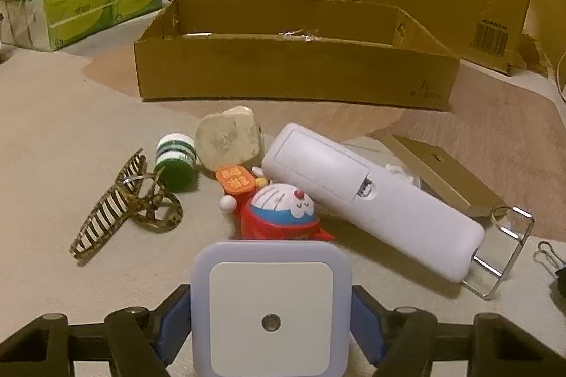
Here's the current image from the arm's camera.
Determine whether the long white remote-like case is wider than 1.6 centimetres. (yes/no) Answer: Yes.
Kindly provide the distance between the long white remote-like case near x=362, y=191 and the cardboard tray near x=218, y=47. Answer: About 20.8 centimetres.
